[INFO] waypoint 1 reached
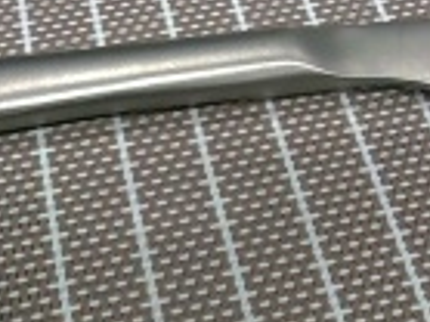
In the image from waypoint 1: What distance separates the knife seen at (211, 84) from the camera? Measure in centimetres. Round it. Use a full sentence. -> The distance between the camera and the knife seen at (211, 84) comes out to 11 centimeters.
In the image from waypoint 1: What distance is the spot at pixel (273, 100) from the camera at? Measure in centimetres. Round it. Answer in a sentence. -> The spot at pixel (273, 100) lies at roughly 11 centimeters from the camera.
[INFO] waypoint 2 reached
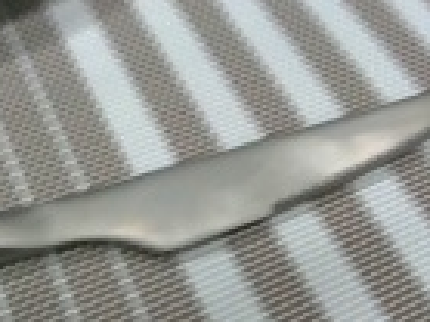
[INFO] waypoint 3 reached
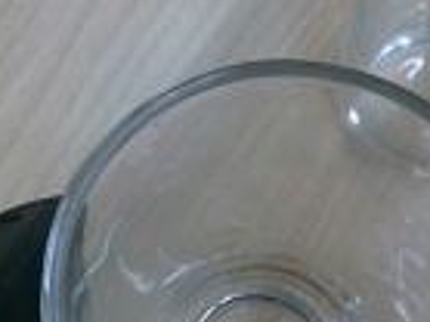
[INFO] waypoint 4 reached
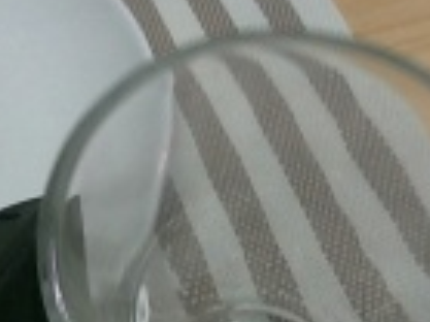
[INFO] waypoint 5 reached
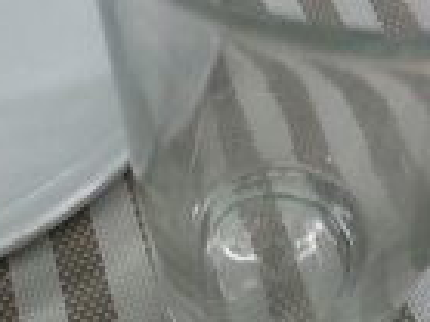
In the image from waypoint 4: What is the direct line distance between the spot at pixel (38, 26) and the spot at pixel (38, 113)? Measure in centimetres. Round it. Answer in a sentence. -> The Euclidean distance from the spot at pixel (38, 26) to the spot at pixel (38, 113) measures 3 centimeters.
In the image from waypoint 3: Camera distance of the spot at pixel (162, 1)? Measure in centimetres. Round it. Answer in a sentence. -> In camera coordinates, the spot at pixel (162, 1) has a depth of 24 centimeters.
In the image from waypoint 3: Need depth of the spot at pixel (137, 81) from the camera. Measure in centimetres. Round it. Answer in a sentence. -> Looking through the camera, the spot at pixel (137, 81) is about 22 centimeters away.
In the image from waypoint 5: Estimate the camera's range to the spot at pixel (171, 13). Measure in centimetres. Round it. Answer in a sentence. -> The camera is separated from the spot at pixel (171, 13) by 7 centimeters.
